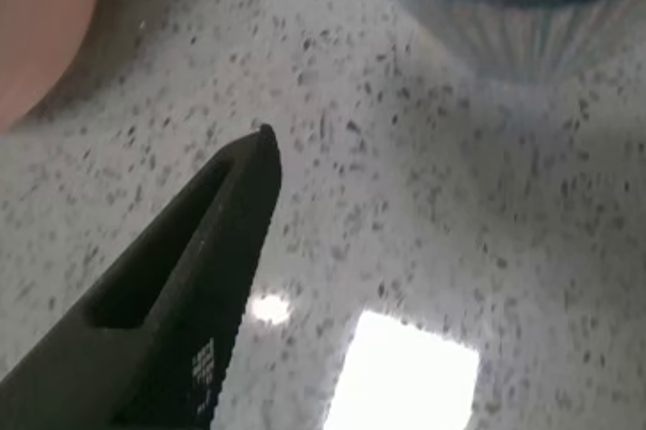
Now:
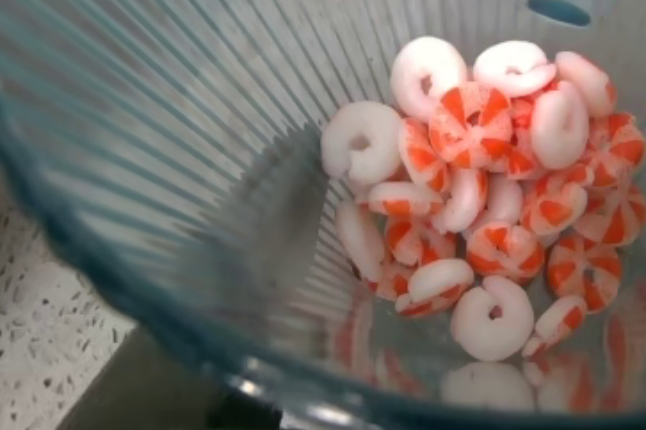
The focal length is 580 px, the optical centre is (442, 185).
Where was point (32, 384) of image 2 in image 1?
[223, 61]
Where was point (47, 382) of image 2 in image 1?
[232, 58]
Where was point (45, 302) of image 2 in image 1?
[218, 1]
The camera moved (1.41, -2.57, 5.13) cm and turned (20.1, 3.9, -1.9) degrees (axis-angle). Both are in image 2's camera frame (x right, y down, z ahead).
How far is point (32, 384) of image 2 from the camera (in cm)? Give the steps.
In image 1: (223, 61)
Lens distortion: small
Without the rotation = (223, 61) rotated by (-20.1, -3.9, 1.9) degrees = (181, 258)
Disparity in x = 181 - 32 = 149 px
Pixels from centre = 181 - 442 = -261 px
Depth = (focal length · move right - pixels from centre · move ahead) / disparity = (580 · 1.41 - (-261) · 5.13) / 149 = (817.8 - (-1338.93)) / 149 = 2156.73 / 149 = 14.5 cm
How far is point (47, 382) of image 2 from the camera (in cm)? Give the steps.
In image 1: (232, 58)
Lens distortion: small
Without the rotation = (232, 58) rotated by (-20.1, -3.9, 1.9) degrees = (191, 256)
Disparity in x = 191 - 47 = 144 px
Pixels from centre = 191 - 442 = -251 px
Depth = (focal length · move right - pixels from centre · move ahead) / disparity = (580 · 1.41 - (-251) · 5.13) / 144 = (817.8 - (-1287.63)) / 144 = 2105.43 / 144 = 14.6 cm
